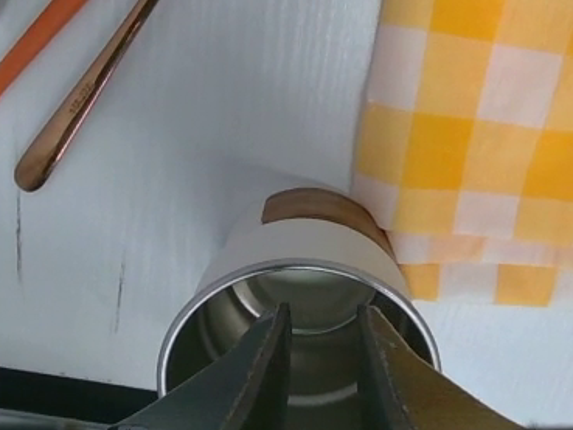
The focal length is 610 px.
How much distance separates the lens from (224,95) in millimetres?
220

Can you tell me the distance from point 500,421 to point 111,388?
22.3cm

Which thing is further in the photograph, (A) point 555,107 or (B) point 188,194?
(B) point 188,194

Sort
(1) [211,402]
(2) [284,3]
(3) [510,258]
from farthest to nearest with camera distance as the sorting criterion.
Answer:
(3) [510,258], (2) [284,3], (1) [211,402]

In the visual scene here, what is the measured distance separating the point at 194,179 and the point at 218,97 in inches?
1.28

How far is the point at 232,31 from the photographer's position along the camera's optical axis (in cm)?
21.2

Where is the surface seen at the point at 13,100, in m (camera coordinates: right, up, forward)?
(-0.099, 0.041, 0.223)

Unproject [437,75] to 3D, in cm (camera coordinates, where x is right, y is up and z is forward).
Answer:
(5.0, 4.7, 20.3)

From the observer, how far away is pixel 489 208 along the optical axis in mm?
221

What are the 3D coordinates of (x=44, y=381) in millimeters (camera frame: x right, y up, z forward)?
(-107, -74, 264)

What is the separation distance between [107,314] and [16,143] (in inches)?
3.00

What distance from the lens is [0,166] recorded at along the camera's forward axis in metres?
0.232

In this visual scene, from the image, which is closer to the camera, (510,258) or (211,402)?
(211,402)

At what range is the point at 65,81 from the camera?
0.220 metres

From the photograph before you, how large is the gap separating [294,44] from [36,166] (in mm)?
106

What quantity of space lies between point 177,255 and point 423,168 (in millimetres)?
102

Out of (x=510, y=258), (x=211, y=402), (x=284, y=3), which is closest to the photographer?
(x=211, y=402)

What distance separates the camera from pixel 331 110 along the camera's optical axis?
8.63 inches

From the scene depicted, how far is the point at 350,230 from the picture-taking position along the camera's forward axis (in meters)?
0.190

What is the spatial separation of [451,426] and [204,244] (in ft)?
0.578

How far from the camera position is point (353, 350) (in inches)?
8.53

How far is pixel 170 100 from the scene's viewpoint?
0.221 m

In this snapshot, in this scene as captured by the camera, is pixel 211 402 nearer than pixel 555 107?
Yes
